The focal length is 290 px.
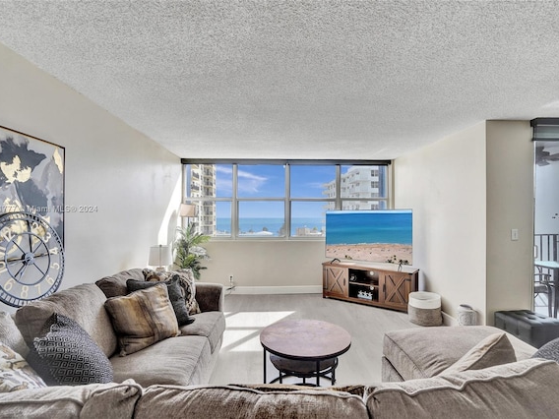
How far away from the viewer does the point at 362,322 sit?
385 cm

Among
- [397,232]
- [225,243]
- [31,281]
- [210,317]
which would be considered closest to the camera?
[31,281]

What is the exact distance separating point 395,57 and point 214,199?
426 cm

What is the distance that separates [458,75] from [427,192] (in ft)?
8.13

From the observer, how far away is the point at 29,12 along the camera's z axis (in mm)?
1465

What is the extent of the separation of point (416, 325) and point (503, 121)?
2643mm

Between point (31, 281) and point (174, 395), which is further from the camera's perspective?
point (31, 281)

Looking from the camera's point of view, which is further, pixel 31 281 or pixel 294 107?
pixel 294 107

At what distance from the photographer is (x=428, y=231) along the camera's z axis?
423cm

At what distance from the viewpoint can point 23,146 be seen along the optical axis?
1935 mm

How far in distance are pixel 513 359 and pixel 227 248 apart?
15.0 ft

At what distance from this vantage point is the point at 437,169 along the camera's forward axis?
13.0 ft

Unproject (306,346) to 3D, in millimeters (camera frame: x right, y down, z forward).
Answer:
(192, 967, 2021)

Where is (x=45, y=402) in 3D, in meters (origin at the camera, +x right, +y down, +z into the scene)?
(-0.57, 0.47, 0.71)

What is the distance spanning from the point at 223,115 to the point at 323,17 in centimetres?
172

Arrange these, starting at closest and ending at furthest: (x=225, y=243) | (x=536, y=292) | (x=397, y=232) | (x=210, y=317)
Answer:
(x=210, y=317) → (x=536, y=292) → (x=397, y=232) → (x=225, y=243)

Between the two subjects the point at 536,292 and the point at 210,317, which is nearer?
the point at 210,317

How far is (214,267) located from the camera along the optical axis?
5.30m

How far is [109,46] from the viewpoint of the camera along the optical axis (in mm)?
1751

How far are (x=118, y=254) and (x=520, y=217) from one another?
434 centimetres

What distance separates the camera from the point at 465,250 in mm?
3386

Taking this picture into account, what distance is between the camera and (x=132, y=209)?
3.39 metres

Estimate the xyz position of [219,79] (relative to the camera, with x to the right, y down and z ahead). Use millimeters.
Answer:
(-445, -977, 2168)
